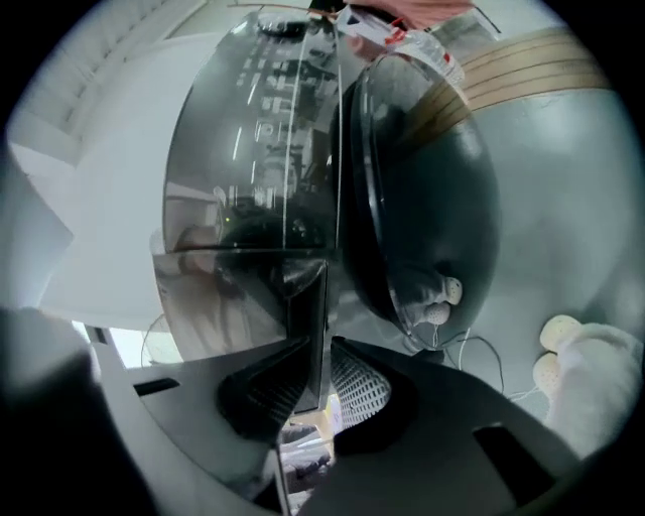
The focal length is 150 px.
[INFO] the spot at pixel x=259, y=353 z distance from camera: 7.4 centimetres
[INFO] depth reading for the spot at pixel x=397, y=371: 5.5 centimetres
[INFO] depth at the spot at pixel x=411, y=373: 5.2 centimetres
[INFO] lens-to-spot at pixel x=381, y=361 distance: 6.6 centimetres
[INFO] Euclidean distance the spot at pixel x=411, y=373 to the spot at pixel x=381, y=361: 1.7 centimetres
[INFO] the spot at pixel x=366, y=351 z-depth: 8.1 centimetres
